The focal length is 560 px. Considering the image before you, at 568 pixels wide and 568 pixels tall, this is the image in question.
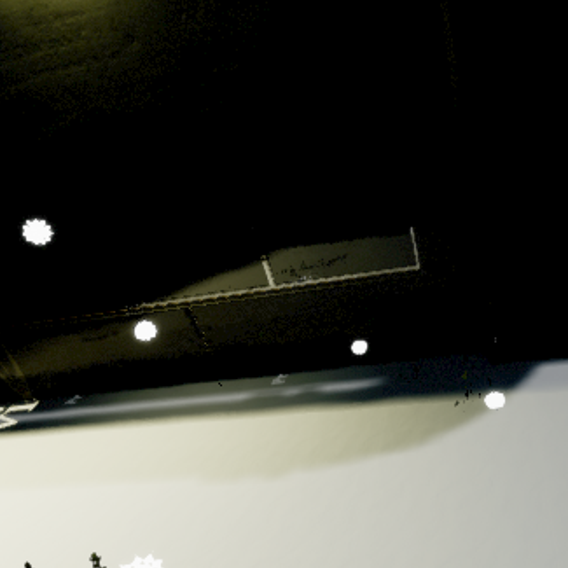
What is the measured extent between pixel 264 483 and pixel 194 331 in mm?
2121

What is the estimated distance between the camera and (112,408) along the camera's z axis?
21.0 feet

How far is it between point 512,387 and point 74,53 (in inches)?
184

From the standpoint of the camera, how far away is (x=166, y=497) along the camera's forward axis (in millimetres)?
4652

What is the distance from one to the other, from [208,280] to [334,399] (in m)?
1.79

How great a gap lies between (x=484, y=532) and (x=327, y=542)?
41.7 inches

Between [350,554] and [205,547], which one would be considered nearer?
[350,554]

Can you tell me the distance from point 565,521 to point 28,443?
17.5 feet

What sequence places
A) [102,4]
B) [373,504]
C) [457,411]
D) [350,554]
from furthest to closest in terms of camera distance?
[102,4]
[457,411]
[373,504]
[350,554]

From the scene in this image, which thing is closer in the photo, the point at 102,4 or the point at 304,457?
the point at 304,457

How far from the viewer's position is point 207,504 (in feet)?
14.5

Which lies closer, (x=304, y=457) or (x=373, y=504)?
(x=373, y=504)

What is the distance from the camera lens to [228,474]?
4.68 meters

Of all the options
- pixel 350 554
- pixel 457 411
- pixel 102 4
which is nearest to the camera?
pixel 350 554

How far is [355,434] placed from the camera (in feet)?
15.3

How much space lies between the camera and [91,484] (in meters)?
5.15

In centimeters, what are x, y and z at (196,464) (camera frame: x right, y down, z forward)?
(-74, 160, 497)

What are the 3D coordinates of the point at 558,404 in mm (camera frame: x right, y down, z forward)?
(2235, 988, 4186)

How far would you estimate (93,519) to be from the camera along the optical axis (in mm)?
4691

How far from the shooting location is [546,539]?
311cm

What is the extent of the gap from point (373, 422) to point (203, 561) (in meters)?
1.75

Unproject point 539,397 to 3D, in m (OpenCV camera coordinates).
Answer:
(2.14, 0.96, 4.34)

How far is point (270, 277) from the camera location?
5.67 m
